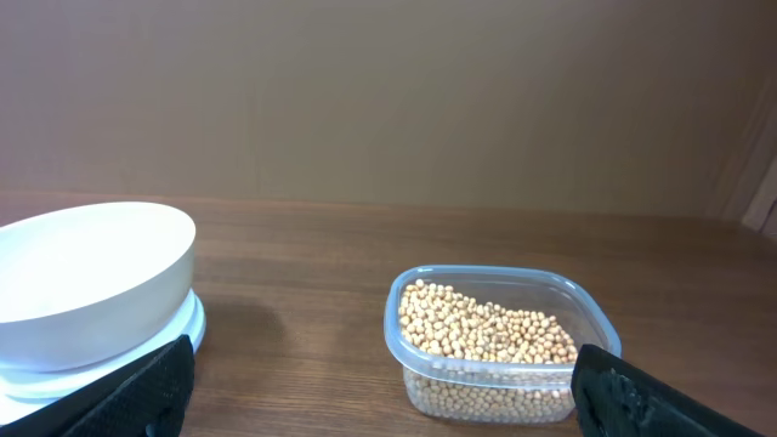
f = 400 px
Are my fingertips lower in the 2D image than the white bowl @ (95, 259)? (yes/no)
Yes
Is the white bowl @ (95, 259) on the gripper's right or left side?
Left
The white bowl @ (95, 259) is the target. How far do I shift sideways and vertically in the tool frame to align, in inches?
Left 10.6 in / down 4.5 in
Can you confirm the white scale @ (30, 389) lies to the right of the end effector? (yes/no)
No
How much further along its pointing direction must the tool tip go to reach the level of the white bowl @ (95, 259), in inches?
9.4 in
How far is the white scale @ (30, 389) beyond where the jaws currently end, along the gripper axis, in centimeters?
11.6 cm
